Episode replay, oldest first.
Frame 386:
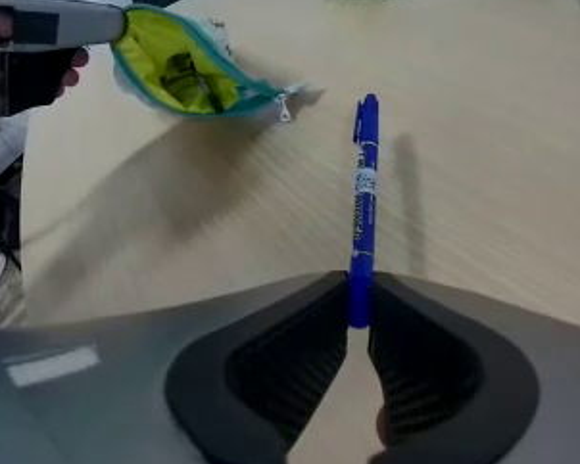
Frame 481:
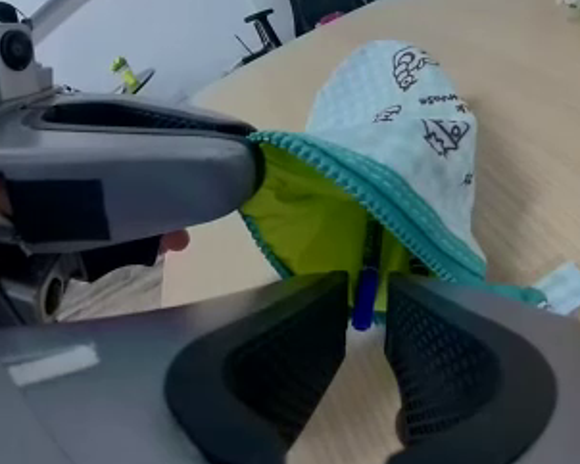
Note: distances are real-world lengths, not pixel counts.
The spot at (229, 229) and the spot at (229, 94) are 31cm apart.
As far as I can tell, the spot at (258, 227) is 11cm from the camera.
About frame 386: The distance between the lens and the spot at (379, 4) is 32cm.
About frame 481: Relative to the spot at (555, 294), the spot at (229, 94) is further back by 36cm.
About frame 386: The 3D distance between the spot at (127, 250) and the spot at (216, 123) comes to 14cm.
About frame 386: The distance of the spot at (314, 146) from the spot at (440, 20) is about 27cm.
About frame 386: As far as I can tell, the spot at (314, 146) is 23cm from the camera.
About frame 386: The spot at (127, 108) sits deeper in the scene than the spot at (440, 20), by 8cm.
